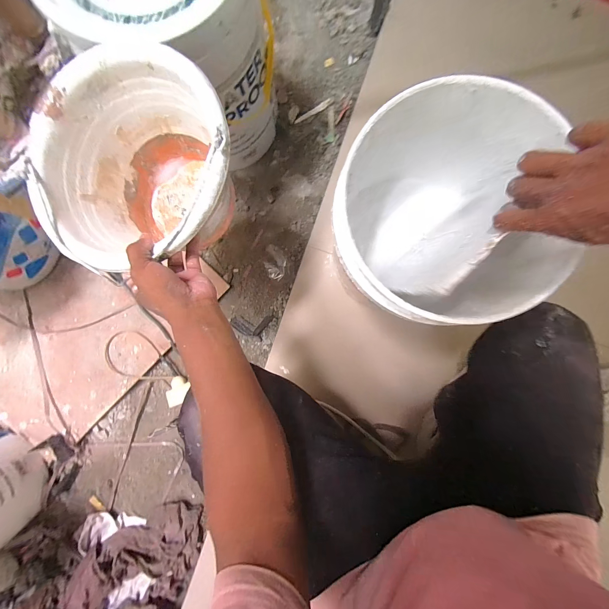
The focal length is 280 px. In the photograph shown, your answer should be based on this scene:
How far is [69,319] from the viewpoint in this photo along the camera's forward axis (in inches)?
27.99

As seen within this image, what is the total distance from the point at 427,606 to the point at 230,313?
61.2 cm

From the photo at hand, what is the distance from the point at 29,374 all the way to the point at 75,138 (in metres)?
0.68

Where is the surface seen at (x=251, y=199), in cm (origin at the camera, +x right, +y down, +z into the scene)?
(-13.6, -27.0, 70.7)

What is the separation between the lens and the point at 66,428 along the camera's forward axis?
713 millimetres

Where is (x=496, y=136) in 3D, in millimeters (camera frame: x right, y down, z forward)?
(265, -232, 380)

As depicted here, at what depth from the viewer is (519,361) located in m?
0.41

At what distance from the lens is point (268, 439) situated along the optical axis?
26.9 centimetres

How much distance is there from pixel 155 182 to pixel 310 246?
0.34 meters

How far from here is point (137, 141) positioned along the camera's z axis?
418 mm

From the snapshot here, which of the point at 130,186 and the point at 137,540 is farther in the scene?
the point at 137,540

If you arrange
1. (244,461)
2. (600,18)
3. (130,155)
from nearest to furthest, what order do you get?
(244,461) → (130,155) → (600,18)

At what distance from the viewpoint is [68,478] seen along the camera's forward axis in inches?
28.69

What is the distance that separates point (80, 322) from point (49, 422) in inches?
10.45

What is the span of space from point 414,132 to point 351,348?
1.409 feet

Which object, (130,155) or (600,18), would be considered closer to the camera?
(130,155)

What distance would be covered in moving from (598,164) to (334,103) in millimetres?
656

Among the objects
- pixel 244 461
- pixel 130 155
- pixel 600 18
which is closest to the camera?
pixel 244 461

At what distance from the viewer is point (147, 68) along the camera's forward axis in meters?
0.33

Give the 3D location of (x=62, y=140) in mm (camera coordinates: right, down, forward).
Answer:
(-305, -207, 347)

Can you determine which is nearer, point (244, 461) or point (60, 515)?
point (244, 461)

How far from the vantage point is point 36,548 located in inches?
28.55

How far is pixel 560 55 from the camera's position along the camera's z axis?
2.309ft
